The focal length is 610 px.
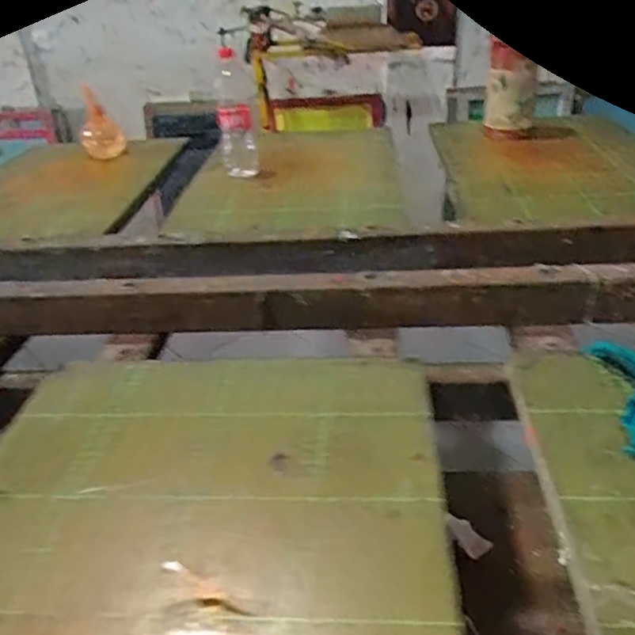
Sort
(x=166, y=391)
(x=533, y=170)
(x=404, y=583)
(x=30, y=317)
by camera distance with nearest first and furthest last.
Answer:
1. (x=404, y=583)
2. (x=166, y=391)
3. (x=30, y=317)
4. (x=533, y=170)

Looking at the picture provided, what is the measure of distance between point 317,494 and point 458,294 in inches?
13.16

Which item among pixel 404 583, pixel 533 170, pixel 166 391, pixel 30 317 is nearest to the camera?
pixel 404 583

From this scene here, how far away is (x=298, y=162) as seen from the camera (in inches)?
53.38

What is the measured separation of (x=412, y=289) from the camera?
730 mm

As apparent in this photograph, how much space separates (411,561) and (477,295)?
0.381m

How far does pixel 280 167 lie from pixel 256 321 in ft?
2.120

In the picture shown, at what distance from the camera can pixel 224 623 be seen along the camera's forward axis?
15.92 inches

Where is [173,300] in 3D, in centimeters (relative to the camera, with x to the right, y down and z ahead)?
(-18.8, -2.2, 79.5)

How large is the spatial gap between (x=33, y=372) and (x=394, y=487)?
52.2cm

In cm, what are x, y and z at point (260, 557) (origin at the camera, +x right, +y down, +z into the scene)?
(-4.3, 17.9, 45.4)

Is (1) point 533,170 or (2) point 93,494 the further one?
(1) point 533,170

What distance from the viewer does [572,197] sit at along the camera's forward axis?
3.280ft

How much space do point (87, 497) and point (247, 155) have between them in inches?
35.26

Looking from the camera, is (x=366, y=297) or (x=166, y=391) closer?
(x=166, y=391)

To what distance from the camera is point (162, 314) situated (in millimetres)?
810

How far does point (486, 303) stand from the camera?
0.735m

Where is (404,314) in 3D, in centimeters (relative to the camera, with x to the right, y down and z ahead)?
(10.7, -0.3, 75.1)

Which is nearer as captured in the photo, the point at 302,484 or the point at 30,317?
the point at 302,484

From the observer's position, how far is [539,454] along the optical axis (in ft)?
1.749

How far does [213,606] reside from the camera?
0.416m

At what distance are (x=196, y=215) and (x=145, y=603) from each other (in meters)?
0.855

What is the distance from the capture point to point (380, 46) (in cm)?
258.3
